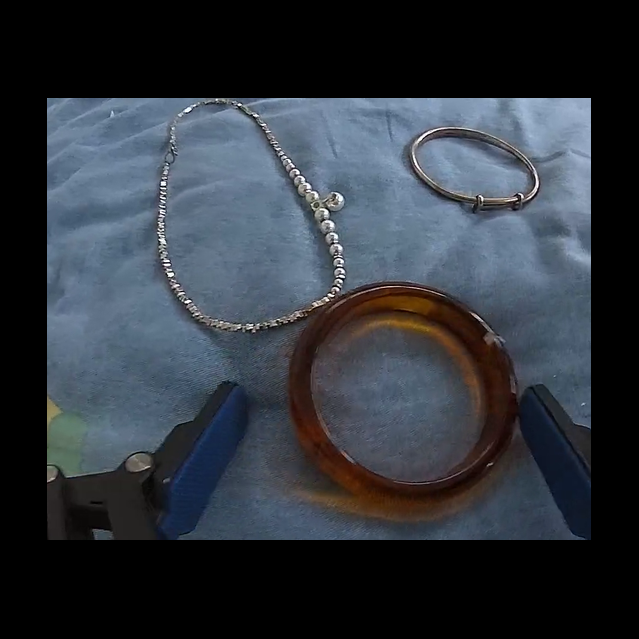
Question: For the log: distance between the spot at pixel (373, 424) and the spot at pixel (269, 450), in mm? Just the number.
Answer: 33

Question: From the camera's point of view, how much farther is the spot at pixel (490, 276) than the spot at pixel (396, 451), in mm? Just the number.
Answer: 24

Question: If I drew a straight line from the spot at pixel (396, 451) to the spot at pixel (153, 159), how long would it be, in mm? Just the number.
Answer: 180

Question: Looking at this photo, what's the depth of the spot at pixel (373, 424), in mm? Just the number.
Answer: 109

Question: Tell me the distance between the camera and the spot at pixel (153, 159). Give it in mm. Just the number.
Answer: 170

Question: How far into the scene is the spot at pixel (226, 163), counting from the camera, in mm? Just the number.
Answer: 164

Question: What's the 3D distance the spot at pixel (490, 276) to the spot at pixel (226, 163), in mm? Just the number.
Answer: 131

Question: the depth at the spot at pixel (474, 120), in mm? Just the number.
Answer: 181

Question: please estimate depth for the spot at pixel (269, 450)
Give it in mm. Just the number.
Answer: 106

